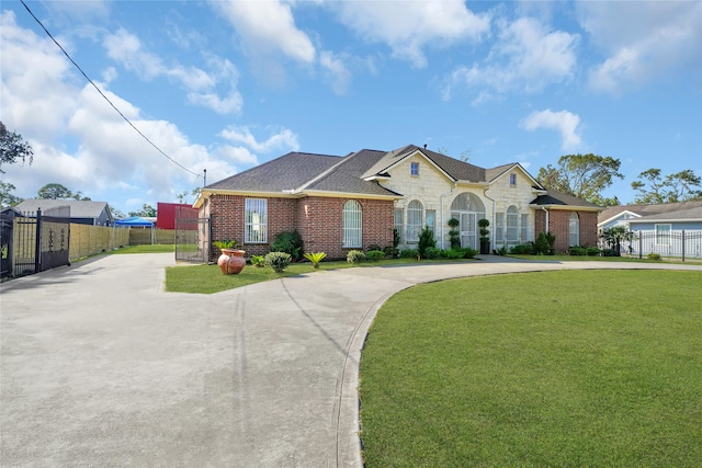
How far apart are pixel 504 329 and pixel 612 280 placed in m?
8.58

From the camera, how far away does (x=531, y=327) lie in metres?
6.13

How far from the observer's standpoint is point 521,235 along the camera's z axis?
81.3 feet

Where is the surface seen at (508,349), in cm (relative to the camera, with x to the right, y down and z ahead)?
(208, 153, 502)

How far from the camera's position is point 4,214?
1229 cm

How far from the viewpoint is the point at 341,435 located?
9.87 feet

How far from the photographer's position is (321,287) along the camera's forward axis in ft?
33.2

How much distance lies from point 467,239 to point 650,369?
18.9 m

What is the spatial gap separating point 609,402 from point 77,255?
24.5 meters

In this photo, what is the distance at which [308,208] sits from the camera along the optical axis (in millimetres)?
17078

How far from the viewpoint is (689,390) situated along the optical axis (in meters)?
3.83

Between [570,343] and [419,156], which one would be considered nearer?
[570,343]

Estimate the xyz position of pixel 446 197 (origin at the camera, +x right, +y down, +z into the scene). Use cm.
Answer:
(553, -208, 2183)

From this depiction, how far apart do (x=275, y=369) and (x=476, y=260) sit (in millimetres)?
16541

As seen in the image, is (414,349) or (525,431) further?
(414,349)

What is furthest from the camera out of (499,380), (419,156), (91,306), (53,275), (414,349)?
(419,156)

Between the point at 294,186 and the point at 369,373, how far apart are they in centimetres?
1517

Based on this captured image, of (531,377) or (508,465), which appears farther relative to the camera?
(531,377)

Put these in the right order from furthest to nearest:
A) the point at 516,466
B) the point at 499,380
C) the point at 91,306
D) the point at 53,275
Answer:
the point at 53,275 > the point at 91,306 > the point at 499,380 > the point at 516,466

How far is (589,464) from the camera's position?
2.68m

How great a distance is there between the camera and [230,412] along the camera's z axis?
3.35 m

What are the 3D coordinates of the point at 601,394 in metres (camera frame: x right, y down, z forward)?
(2.47, 1.58, 3.74)

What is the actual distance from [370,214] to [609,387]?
14965 mm
